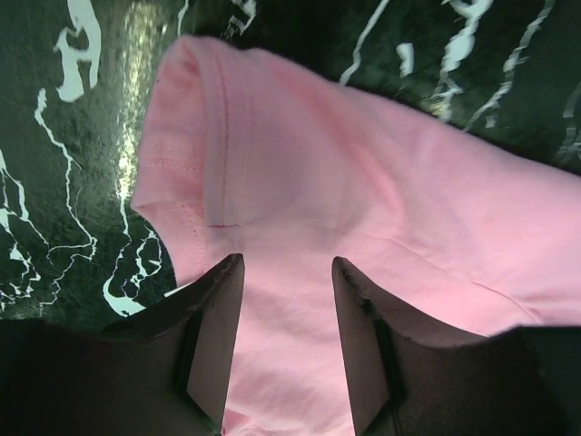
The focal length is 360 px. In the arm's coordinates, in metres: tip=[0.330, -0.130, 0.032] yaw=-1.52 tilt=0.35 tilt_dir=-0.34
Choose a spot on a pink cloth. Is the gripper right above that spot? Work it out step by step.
Pink cloth: pixel (291, 170)
Where the gripper would land: (284, 252)
Error right in the picture ≈ 0.002 m
Error up in the picture ≈ 0.040 m
Picture right, in the arm's axes = (cos(yaw), sin(yaw)) = (cos(-1.52), sin(-1.52)) = (0.051, -0.999)
Picture up, in the arm's axes = (-sin(yaw), cos(yaw)) = (0.999, 0.051)
Move = error right × picture right + error up × picture up = 0.002 × (0.051, -0.999) + 0.040 × (0.999, 0.051) = (0.040, 0.000) m
Goal = tip + move = (0.330, -0.130) + (0.040, 0.000) = (0.370, -0.130) m
Length of the move = √(0.040² + 0.000²) = 0.040 m
Lined up (within 0.02 m)? 0.040 ≥ 0.02, so no
